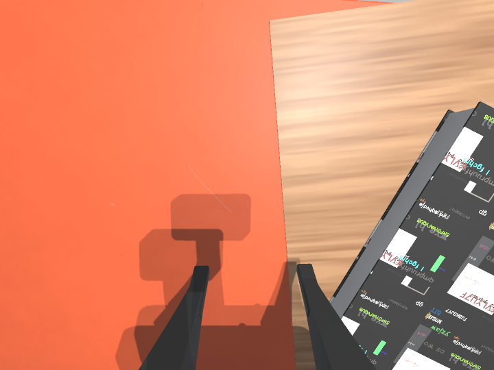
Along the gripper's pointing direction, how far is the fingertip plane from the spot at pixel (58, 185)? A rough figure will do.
That'd be 4 centimeters.
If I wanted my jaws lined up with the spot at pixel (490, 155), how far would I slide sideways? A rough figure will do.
13 centimeters right, approximately.
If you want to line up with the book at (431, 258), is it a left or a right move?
right
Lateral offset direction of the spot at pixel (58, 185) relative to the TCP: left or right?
My answer: left.
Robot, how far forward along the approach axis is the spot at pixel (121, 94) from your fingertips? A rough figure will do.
Something like 7 centimeters.
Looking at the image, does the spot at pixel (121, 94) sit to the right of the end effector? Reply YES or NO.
NO
